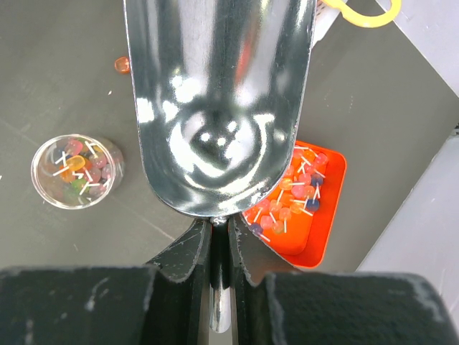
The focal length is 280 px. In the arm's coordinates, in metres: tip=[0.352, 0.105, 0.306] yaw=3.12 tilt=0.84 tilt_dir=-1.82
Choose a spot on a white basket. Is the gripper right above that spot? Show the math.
White basket: pixel (325, 14)
Where the gripper would land: (178, 177)
Gap right in the image ≈ 0.173 m
Gap up in the image ≈ 0.209 m
Image right, in the arm's axes = (cos(yaw), sin(yaw)) = (cos(3.12), sin(3.12)) = (-1.000, 0.022)
Image up, in the arm's axes = (-sin(yaw), cos(yaw)) = (-0.022, -1.000)
Move = gap right * image right + gap up * image up = 0.173 * (-1.000, 0.022) + 0.209 * (-0.022, -1.000) = (-0.178, -0.205) m
New position = tip + move = (0.352, 0.105) + (-0.178, -0.205) = (0.174, -0.100) m
Distance to move = sqrt((-0.178)^2 + (-0.205)^2) = 0.271 m
Lined up (within 0.02 m)? 0.271 >= 0.02, so no
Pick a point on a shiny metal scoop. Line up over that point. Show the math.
Shiny metal scoop: pixel (219, 66)
Where the gripper would land: (178, 177)
Gap right in the image ≈ -0.011 m (measured parallel to the ground, though from here the point appears right of the landing spot)
Gap up in the image ≈ 0.064 m
Image right, in the arm's axes = (cos(yaw), sin(yaw)) = (cos(3.12), sin(3.12)) = (-1.000, 0.022)
Image up, in the arm's axes = (-sin(yaw), cos(yaw)) = (-0.022, -1.000)
Move = gap right * image right + gap up * image up = -0.011 * (-1.000, 0.022) + 0.064 * (-0.022, -1.000) = (0.010, -0.064) m
New position = tip + move = (0.352, 0.105) + (0.010, -0.064) = (0.362, 0.041) m
Distance to move = sqrt(0.010^2 + (-0.064)^2) = 0.065 m
Lined up already (within 0.02 m)? 0.065 >= 0.02, so no
